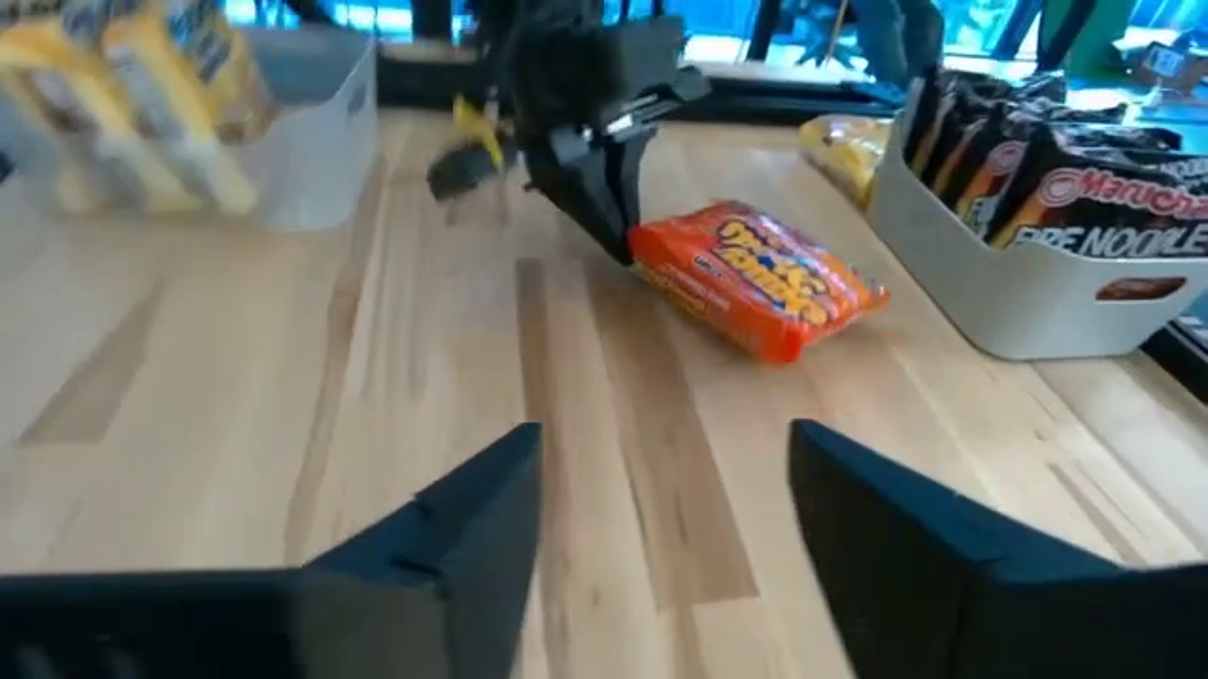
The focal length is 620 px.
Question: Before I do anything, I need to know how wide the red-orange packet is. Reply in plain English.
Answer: It measures about 11.7 cm.

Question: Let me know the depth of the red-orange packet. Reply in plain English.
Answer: Depth: 34.1 cm.

